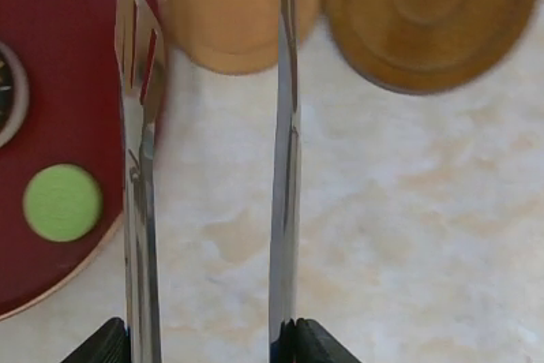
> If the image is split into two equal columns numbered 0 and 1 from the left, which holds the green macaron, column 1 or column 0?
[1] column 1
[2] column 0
[2] column 0
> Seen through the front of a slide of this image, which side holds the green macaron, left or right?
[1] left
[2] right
[1] left
